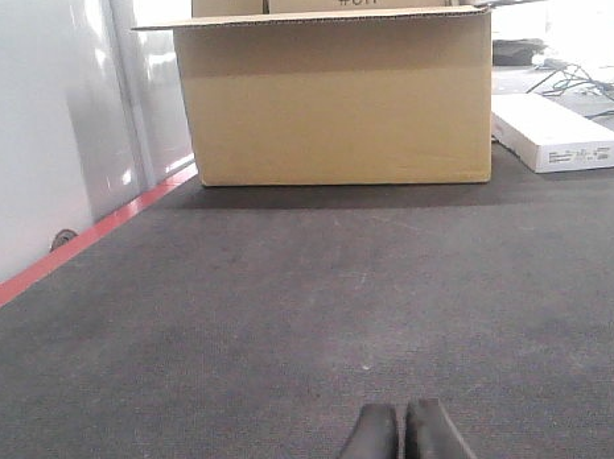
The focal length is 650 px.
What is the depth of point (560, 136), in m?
1.051
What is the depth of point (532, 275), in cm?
64.1
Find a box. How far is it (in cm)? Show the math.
Location: (369, 96)
Endpoints: (184, 102), (489, 93)
Apparent span = sqrt((489 - 184)**2 + (102 - 93)**2) = 305 px
Physical span ~ 44.7 cm
Distance from the camera = focal length * physical span / apparent span = 650 * 44.7 / 305 = 95.3 cm
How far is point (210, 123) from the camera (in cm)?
97.9
